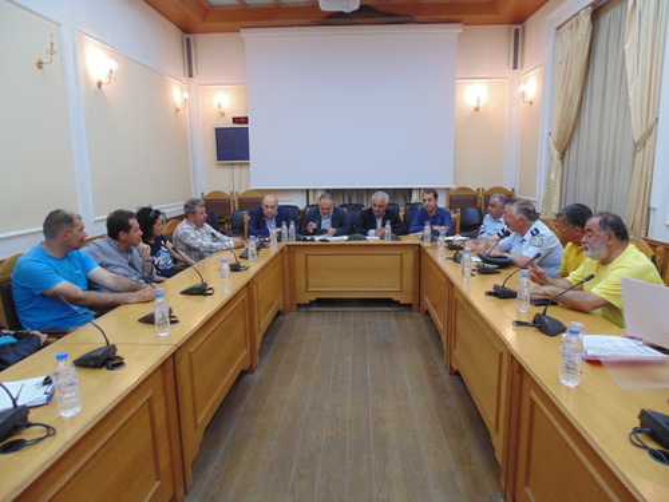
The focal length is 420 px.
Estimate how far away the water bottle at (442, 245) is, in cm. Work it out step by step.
Edge pixels: (441, 231), (441, 259)
Physical span across the line of sight ≈ 24.6 cm
Span in pixels = 259 - 231 = 28 px
Distance = focal length * physical span / span in pixels = 420 * 24.6 / 28 = 369.0 cm
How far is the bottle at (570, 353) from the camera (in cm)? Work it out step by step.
Edge pixels: (573, 326), (569, 387)
Physical span across the line of sight ≈ 21.9 cm
Span in pixels = sqrt((573 - 569)^2 + (387 - 326)^2) = 61 px
Distance = focal length * physical span / span in pixels = 420 * 21.9 / 61 = 150.8 cm
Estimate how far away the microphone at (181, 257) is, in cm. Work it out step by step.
Edge pixels: (173, 246), (184, 295)
Physical span across the line of sight ≈ 32.1 cm
Span in pixels = sqrt((184 - 173)^2 + (295 - 246)^2) = 50 px
Distance = focal length * physical span / span in pixels = 420 * 32.1 / 50 = 269.6 cm
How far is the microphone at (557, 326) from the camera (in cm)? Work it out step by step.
Edge pixels: (588, 275), (554, 336)
Physical span across the line of sight ≈ 34.2 cm
Span in pixels = sqrt((588 - 554)^2 + (336 - 275)^2) = 70 px
Distance = focal length * physical span / span in pixels = 420 * 34.2 / 70 = 205.2 cm
